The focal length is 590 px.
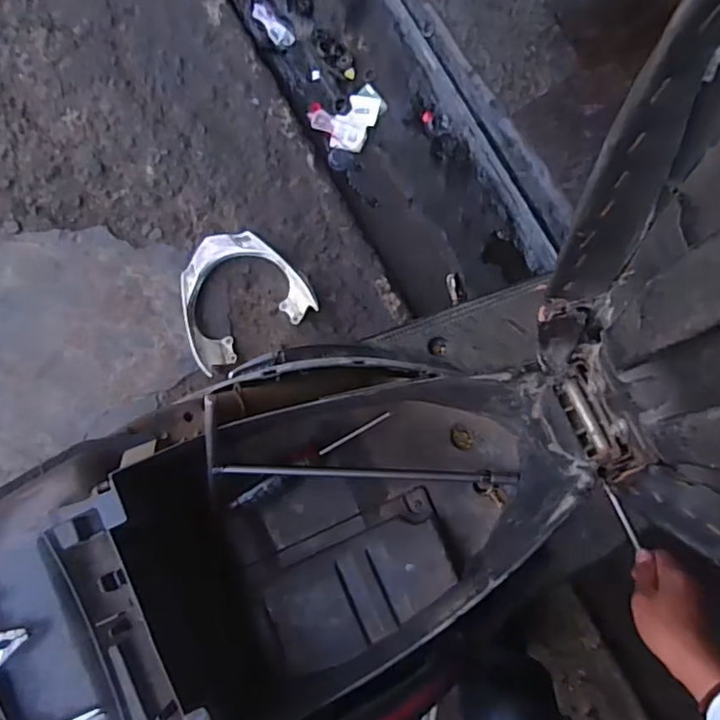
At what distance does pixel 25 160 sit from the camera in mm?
1321

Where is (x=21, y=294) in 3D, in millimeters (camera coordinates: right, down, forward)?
(-724, -136, 1263)

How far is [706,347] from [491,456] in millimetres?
268

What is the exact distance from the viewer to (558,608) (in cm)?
105.7

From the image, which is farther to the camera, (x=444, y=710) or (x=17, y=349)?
(x=17, y=349)

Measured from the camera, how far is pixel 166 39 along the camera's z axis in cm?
129.3

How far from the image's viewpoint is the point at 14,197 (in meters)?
1.304

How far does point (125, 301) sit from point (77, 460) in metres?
0.795

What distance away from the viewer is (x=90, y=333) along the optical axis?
126.3 centimetres

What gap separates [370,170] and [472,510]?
0.834 m

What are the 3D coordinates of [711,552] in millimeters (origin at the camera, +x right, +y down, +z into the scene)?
(215, 119, 357)

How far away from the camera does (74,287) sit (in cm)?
126.2

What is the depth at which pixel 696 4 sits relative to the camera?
10.20 inches

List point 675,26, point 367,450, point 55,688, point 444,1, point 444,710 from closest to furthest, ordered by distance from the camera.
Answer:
1. point 675,26
2. point 55,688
3. point 367,450
4. point 444,710
5. point 444,1

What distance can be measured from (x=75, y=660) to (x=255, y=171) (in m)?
1.008

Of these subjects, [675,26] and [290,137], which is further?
[290,137]

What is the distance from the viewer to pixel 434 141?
121.7 cm

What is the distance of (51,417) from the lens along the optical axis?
1.201 m

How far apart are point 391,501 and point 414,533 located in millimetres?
44

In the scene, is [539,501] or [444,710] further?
[444,710]

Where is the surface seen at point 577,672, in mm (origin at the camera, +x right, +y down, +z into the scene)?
(399, 575, 1043)

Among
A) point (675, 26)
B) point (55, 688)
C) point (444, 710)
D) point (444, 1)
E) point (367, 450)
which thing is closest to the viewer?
point (675, 26)

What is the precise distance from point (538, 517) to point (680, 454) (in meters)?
0.145
